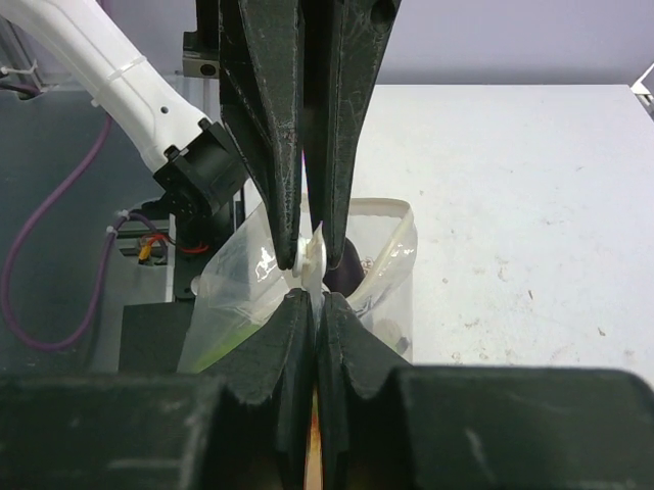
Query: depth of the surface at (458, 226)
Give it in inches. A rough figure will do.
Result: About 24 in.
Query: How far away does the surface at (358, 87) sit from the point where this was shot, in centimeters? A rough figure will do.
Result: About 14 cm.
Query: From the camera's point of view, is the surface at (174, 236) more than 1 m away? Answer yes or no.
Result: No.
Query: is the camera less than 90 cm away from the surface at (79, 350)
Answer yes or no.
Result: Yes.
